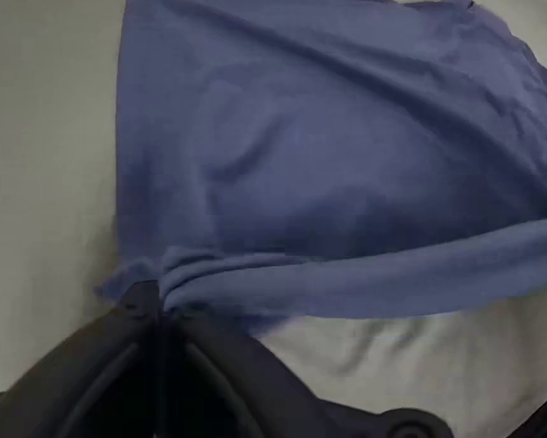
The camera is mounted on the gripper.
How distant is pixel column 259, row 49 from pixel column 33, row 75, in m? I'd say 0.196 m.
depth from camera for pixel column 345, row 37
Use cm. About 32.4 cm from the camera.
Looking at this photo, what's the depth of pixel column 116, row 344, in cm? Around 7.9 cm.
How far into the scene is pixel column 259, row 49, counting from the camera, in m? 0.287 m, roughly.
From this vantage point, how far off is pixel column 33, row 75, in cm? 22.5 cm from the camera.
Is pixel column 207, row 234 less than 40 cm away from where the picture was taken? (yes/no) yes
